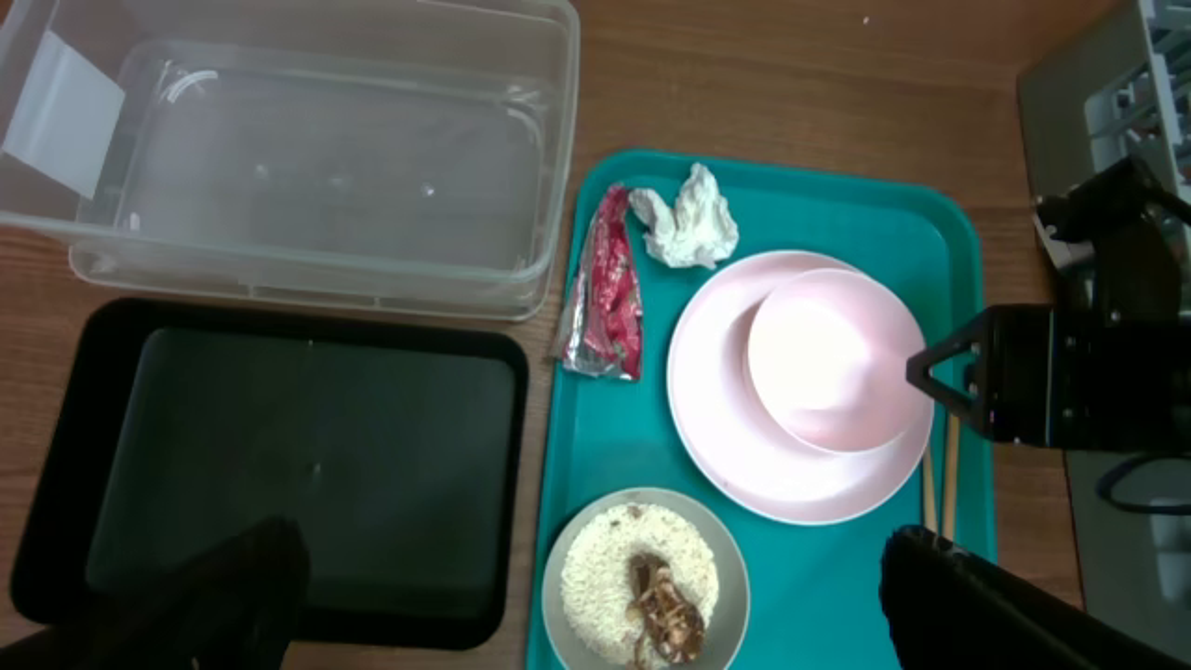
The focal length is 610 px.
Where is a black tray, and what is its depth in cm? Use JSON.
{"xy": [246, 415], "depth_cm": 39.1}
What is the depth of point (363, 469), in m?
0.389
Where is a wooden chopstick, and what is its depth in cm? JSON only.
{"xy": [950, 477], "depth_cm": 41.8}
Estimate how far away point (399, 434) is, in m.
0.396
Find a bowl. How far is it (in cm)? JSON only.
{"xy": [832, 334], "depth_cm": 43.0}
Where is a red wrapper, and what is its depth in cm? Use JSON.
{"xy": [598, 345], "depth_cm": 39.1}
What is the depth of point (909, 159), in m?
0.479
